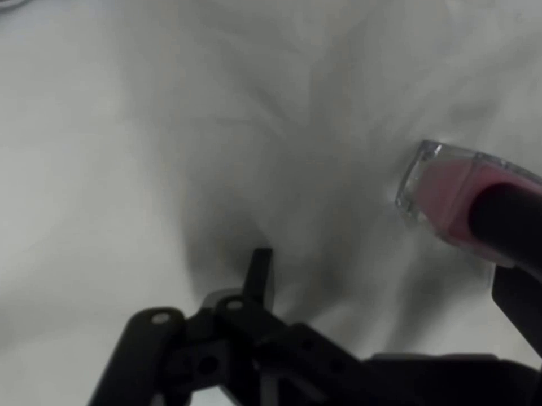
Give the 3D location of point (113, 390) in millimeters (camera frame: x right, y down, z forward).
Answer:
(-31, 38, 87)

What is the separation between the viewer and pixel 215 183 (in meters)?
0.153

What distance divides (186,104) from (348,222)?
2.85 inches

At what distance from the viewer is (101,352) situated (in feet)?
0.558

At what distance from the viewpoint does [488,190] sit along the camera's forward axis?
0.350 feet

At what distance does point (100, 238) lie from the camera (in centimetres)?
15.8

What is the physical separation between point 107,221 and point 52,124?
3.8 centimetres

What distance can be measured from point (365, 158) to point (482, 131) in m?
0.045

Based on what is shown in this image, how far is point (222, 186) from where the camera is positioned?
15.3 cm

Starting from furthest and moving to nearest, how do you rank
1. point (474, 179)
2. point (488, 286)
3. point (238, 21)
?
point (488, 286) → point (238, 21) → point (474, 179)

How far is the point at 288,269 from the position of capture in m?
0.161

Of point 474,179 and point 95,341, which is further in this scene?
point 95,341

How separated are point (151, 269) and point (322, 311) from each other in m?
0.068

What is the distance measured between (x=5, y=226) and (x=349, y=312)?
0.131 metres

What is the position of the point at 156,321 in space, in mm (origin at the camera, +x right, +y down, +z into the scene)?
(-29, 30, 107)

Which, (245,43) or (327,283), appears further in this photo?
(327,283)

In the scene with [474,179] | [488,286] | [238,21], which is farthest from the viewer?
[488,286]

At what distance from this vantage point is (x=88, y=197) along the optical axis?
15.5 centimetres

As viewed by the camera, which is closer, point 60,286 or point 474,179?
point 474,179

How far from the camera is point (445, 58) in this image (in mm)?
141

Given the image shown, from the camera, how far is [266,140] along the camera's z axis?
149mm

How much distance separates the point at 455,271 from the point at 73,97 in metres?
0.154

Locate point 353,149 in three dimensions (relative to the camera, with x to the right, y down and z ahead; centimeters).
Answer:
(3.0, -2.0, 14.9)
